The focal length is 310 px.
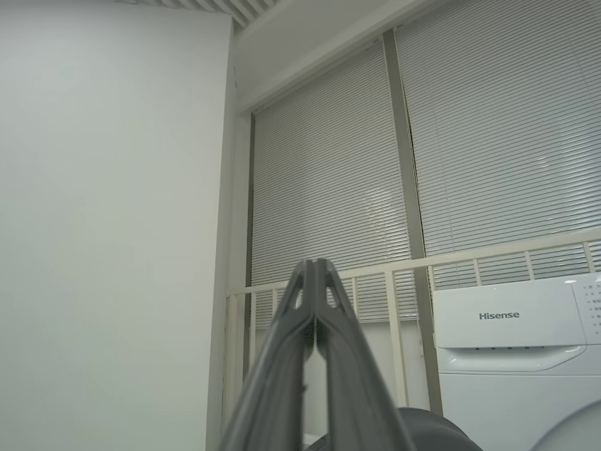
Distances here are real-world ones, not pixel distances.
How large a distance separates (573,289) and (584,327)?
2.07 inches

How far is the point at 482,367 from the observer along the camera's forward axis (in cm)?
44.5

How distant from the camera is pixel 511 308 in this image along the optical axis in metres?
0.444

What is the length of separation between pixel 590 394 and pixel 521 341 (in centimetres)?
9.5

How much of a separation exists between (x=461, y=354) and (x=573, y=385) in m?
0.142

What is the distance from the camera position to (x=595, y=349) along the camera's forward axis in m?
0.370

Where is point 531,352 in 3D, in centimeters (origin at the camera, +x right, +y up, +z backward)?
(32.8, -18.1, -41.5)

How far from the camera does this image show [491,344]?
0.446m

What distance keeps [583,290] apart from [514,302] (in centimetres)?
8.9

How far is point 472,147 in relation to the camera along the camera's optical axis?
0.773 metres

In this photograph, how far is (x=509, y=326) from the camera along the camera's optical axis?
43.8cm

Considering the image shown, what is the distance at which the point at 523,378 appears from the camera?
0.411 m

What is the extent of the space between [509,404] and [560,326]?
0.132 meters

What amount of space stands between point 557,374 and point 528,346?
0.045 meters

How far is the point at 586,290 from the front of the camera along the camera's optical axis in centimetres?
39.4

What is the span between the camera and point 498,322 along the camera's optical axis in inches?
17.71

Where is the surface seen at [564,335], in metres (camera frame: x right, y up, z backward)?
(0.360, -0.151, -0.393)

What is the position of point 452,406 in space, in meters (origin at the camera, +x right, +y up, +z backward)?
(0.234, -0.279, -0.458)
